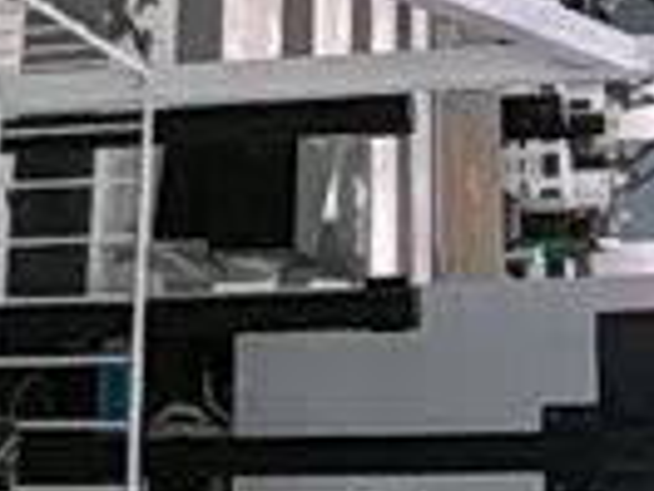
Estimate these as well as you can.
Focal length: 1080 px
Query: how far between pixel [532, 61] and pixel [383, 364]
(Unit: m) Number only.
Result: 1.62
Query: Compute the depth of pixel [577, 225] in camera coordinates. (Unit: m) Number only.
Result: 8.05
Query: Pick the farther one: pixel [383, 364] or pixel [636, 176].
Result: pixel [636, 176]
